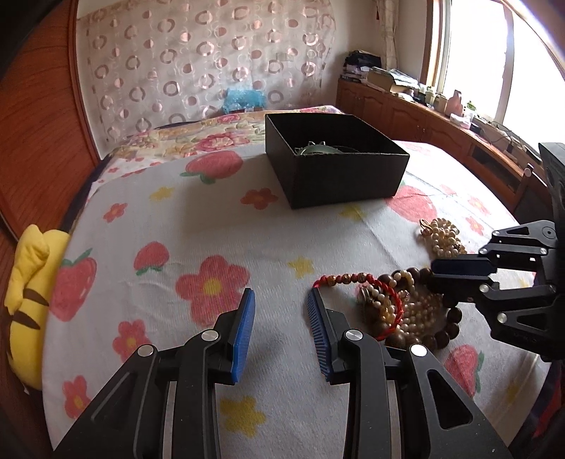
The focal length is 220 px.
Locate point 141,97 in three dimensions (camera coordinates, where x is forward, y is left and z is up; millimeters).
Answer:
(1279, 1228, 1243)

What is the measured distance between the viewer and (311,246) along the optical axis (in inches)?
6.82

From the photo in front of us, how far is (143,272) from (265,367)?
0.395 ft

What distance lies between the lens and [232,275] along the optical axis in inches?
6.04

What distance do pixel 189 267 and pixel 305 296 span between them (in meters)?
0.090

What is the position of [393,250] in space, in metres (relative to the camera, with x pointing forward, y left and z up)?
(0.172, -0.097, -0.009)

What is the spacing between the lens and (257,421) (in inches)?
3.48

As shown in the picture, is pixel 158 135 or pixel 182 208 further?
pixel 158 135

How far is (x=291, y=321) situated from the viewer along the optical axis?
0.132 meters

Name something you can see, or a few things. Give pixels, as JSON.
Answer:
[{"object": "yellow plush toy", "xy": [27, 300]}]

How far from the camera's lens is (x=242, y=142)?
0.937m

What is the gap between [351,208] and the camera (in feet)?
0.677

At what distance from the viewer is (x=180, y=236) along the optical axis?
0.178 meters

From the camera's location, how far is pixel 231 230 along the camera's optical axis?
183mm

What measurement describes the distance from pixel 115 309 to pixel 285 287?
135 mm

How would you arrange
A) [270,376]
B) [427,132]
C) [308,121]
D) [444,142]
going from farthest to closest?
1. [427,132]
2. [444,142]
3. [308,121]
4. [270,376]

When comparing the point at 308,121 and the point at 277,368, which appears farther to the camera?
the point at 308,121

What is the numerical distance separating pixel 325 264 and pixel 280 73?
209.1 centimetres
